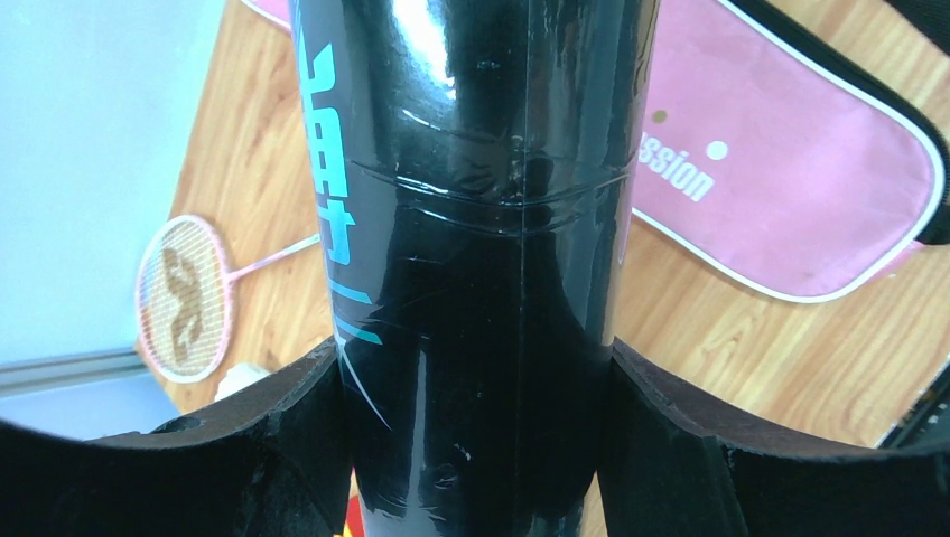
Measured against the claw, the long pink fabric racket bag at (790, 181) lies right.
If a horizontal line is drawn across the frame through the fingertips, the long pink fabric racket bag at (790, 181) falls above it.
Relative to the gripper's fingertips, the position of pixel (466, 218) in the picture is higher.
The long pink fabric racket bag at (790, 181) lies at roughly 24.5 centimeters from the camera.
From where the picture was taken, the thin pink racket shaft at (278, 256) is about 49.1 centimeters away.
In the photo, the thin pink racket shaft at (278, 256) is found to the left of the gripper.
